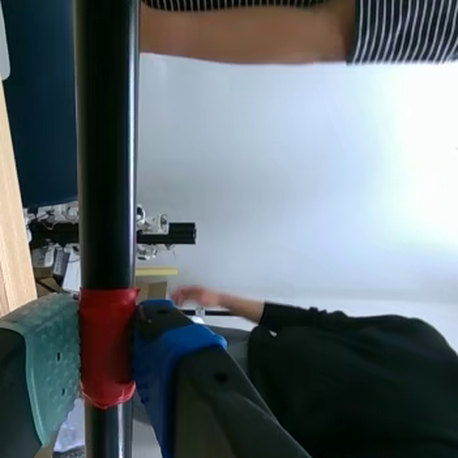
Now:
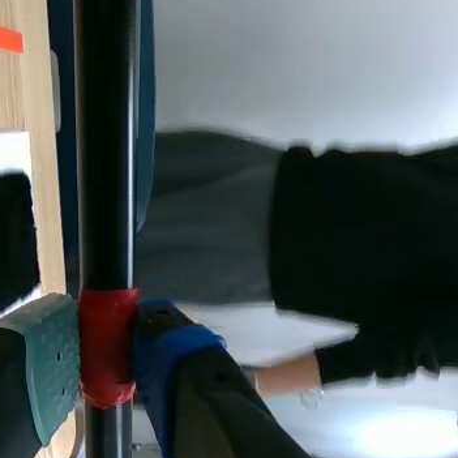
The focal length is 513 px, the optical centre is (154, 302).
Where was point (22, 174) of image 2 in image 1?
out of view
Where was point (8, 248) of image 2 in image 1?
out of view
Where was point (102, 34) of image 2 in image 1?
on the gripper
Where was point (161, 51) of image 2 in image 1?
out of view
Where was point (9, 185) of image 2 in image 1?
out of view
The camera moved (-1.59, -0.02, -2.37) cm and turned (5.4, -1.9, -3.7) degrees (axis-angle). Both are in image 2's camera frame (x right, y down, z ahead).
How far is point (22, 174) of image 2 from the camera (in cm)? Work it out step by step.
Same point in image 1: out of view, so can't triangulate
Depth ≈ 38.2 cm
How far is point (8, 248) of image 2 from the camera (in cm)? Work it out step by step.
Same point in image 1: out of view, so can't triangulate
Depth ≈ 36.9 cm
